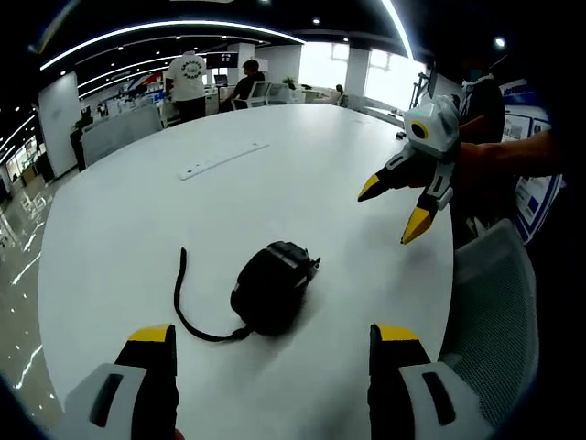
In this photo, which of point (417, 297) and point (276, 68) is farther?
point (276, 68)

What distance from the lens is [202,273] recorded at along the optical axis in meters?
0.234

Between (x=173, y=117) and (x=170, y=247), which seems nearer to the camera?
(x=170, y=247)

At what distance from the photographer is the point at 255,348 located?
0.577 feet

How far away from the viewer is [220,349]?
0.170 metres

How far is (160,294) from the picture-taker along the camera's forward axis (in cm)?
20.3

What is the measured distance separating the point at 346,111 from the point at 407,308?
1.728m

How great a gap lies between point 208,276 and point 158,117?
3.308 feet

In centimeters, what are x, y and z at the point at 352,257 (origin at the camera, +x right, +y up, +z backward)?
(10.5, -3.6, -27.1)

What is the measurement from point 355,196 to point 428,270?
0.213m

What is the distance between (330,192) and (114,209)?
0.474 meters

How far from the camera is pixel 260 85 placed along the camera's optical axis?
95.78 inches

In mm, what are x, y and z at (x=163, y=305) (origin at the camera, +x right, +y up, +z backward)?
(-145, -89, -194)

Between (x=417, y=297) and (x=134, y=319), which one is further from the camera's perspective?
(x=417, y=297)

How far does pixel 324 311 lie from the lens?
0.211 metres

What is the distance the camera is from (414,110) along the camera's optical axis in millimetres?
171

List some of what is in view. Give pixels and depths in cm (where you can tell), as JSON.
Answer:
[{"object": "tape measure", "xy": [273, 285], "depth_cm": 14.9}, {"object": "mesh chair", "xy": [493, 313]}]

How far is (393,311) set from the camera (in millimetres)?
210
